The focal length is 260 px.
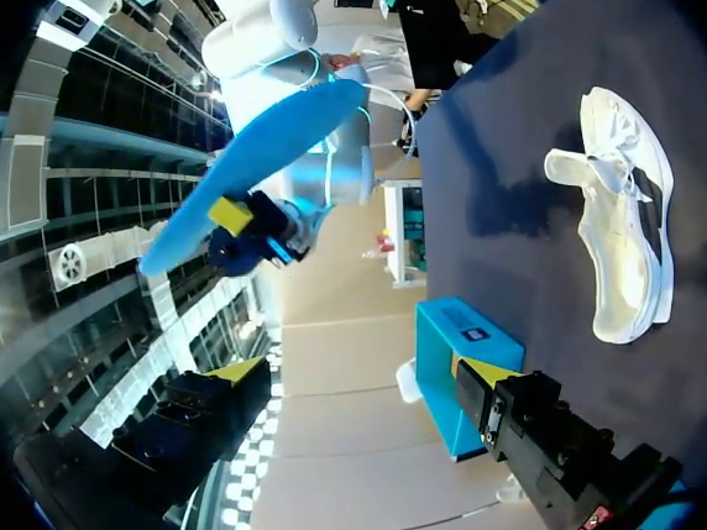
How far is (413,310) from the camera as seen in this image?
9.395 ft

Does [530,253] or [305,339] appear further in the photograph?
[305,339]

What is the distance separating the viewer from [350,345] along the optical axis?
2736mm

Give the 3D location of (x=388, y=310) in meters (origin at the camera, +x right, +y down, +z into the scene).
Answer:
(0.389, 0.508, 2.855)

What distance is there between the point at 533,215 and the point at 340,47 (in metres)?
1.999

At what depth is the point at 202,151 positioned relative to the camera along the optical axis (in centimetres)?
500.7

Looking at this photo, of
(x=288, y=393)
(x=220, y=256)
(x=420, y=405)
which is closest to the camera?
(x=220, y=256)

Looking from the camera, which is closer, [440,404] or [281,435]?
[440,404]

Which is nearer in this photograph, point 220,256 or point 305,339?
point 220,256

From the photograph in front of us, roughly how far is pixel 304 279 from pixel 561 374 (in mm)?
2469

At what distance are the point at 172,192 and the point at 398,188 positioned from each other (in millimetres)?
5118

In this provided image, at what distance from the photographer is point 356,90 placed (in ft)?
0.565

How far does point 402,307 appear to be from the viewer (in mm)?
2838

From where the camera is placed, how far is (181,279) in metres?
4.650

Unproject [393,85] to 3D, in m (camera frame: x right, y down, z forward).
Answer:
(0.214, -0.999, 1.198)

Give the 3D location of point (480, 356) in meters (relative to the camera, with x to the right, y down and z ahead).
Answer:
(0.246, 0.180, 0.446)

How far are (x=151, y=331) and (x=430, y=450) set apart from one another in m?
4.678

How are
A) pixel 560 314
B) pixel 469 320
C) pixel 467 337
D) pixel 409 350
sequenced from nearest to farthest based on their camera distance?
pixel 560 314, pixel 467 337, pixel 469 320, pixel 409 350

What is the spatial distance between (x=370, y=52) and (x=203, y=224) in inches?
58.39

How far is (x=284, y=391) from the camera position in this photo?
242.1 cm

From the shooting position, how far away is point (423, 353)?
2.624ft

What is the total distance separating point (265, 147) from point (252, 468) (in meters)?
5.109

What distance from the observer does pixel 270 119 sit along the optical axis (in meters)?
0.151
